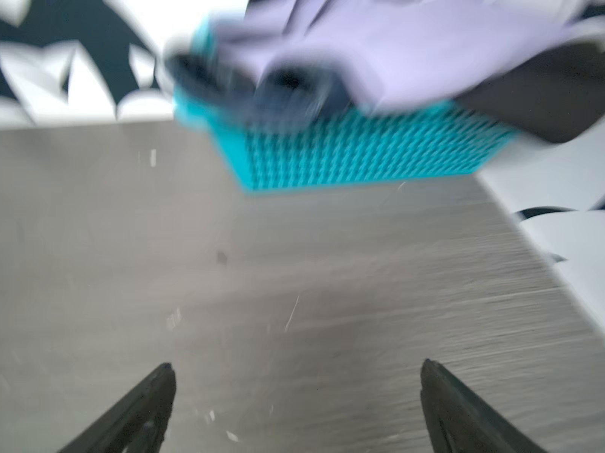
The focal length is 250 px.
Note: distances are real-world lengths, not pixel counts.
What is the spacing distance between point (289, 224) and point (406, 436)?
0.179 m

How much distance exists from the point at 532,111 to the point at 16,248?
0.458m

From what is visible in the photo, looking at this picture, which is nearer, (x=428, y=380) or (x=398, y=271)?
(x=428, y=380)

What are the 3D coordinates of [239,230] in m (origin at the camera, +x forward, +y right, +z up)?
(0.257, -0.063, -0.004)

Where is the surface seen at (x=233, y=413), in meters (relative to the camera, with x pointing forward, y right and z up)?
(0.164, -0.044, -0.113)

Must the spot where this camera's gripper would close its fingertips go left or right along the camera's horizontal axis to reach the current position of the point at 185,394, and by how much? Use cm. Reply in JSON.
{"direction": "left", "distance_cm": 8.0}

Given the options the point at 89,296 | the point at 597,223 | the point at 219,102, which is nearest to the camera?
the point at 219,102

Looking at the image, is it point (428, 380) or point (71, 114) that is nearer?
point (428, 380)

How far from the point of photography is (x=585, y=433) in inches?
6.18

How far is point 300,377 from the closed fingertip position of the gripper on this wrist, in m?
0.093

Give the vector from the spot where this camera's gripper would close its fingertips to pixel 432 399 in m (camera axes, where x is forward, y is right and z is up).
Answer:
(-0.005, 0.045, -0.006)

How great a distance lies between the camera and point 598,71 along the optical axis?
0.604 feet

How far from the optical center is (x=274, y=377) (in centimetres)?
17.6

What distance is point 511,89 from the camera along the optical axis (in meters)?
0.183

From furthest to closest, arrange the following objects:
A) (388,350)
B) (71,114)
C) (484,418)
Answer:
(71,114) → (388,350) → (484,418)

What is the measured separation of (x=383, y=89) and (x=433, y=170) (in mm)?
164

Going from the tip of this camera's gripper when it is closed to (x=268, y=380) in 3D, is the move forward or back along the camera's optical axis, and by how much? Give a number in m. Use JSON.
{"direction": "forward", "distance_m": 0.080}

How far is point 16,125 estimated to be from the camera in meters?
0.393

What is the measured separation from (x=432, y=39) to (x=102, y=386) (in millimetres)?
340

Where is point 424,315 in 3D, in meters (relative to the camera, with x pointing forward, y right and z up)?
(0.202, 0.098, -0.067)

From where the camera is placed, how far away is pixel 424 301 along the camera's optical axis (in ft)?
0.688

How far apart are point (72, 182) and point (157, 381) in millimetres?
333

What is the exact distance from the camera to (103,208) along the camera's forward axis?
0.910ft

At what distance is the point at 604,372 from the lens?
17.8 centimetres

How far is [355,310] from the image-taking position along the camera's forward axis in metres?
0.205

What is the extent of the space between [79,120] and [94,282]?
31.5 cm

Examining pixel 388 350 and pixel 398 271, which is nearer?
pixel 388 350
